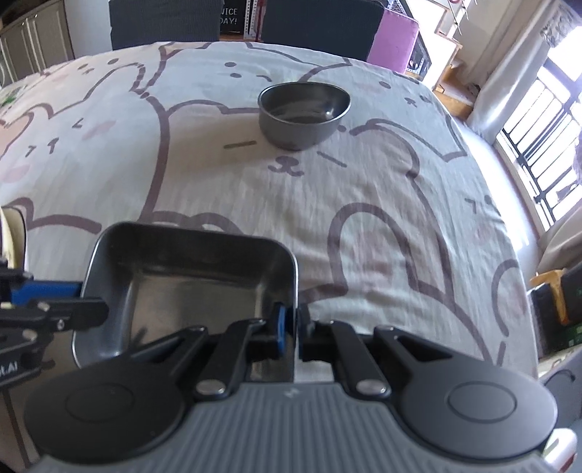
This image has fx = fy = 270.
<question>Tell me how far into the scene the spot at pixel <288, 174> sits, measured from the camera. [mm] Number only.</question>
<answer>267</answer>
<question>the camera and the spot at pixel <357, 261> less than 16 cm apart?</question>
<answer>no</answer>
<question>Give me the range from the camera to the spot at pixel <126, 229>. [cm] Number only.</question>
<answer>14.9</answer>
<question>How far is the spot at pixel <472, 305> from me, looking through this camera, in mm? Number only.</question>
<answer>231</answer>
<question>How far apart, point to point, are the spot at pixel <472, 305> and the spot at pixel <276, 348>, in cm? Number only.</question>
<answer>24.0</answer>
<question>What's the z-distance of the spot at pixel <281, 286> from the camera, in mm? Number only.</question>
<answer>168</answer>
